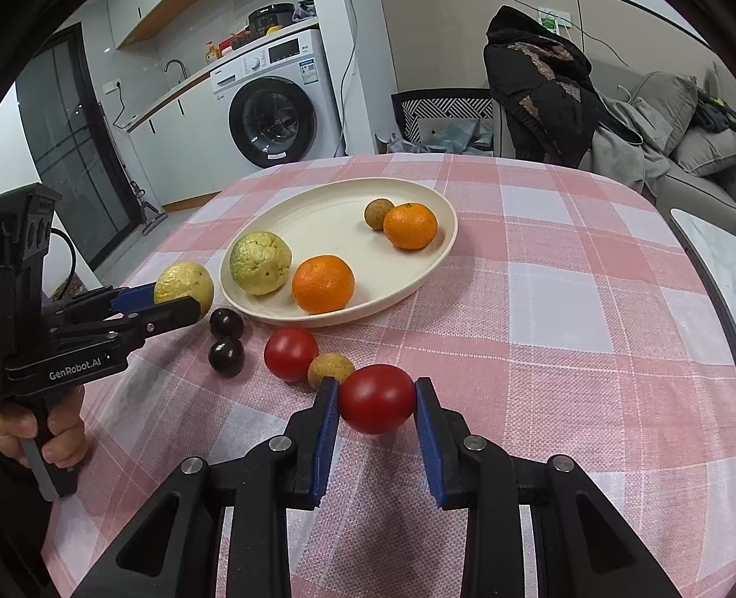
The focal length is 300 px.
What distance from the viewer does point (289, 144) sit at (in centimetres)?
119.5

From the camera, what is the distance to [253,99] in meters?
1.068

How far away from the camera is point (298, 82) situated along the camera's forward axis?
963mm

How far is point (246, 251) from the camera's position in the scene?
193mm

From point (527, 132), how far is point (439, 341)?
2.601 ft

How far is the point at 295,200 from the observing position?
0.295 m

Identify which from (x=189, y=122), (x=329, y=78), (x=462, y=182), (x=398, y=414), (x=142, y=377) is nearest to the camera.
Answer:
(x=398, y=414)

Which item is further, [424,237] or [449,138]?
[449,138]

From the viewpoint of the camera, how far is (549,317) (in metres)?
0.163

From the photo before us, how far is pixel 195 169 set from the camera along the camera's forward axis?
5.135 ft

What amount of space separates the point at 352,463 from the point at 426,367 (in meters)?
0.065

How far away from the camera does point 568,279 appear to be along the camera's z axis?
0.182 meters

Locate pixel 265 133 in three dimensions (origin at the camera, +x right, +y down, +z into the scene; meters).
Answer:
(-0.515, -0.831, 1.261)

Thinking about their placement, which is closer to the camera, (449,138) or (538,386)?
(538,386)

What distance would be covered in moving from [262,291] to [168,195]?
233.6cm

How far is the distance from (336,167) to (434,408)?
0.410m

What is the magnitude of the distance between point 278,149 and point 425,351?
1.348 metres

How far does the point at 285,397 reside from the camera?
0.523ft

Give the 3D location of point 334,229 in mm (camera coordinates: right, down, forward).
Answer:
(-32, -65, 272)

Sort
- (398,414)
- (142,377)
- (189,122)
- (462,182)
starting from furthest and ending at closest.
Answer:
(189,122)
(462,182)
(142,377)
(398,414)

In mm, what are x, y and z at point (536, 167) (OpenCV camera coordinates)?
(228, -184, 330)

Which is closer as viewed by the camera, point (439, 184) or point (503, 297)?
point (503, 297)
